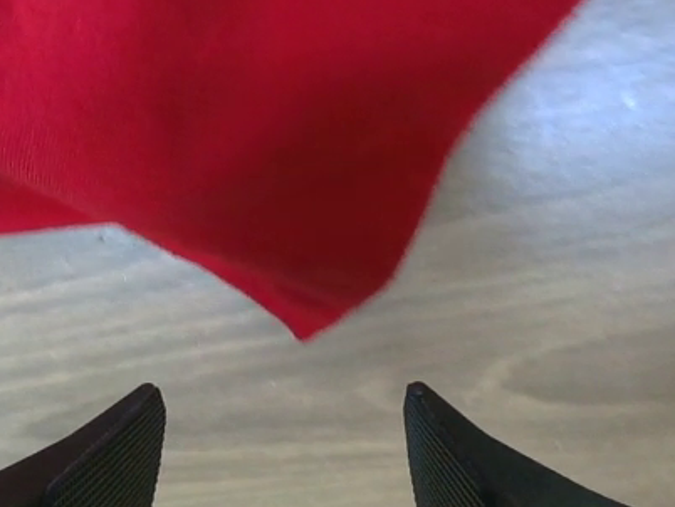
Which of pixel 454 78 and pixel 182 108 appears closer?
pixel 182 108

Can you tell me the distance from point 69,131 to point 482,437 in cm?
8.6

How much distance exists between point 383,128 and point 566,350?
0.274ft

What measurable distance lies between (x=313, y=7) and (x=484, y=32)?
0.118ft

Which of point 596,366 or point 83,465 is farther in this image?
point 596,366

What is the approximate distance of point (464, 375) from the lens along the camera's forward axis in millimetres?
188

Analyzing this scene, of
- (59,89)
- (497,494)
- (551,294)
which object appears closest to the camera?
(497,494)

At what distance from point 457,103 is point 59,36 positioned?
3.16 inches

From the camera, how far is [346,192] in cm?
14.7

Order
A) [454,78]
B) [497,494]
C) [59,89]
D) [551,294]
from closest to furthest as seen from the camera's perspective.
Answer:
[497,494], [59,89], [454,78], [551,294]

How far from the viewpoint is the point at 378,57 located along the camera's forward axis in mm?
130

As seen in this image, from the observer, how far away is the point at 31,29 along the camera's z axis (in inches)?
4.07

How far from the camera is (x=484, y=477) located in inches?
3.50

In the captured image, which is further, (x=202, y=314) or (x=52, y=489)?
(x=202, y=314)

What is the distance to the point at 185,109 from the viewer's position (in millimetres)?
117

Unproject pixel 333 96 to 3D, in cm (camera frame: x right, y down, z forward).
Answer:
(-0.1, -3.0, 13.1)

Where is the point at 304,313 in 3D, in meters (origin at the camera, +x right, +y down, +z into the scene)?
(-0.008, 0.015, 0.166)

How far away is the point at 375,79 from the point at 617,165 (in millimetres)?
61

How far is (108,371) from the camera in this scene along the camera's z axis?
200 millimetres

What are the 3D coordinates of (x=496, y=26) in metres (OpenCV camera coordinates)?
(0.031, -0.044, 0.134)

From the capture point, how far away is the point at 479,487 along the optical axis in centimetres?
8.5

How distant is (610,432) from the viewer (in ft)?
0.636

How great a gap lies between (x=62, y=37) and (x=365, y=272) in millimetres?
86
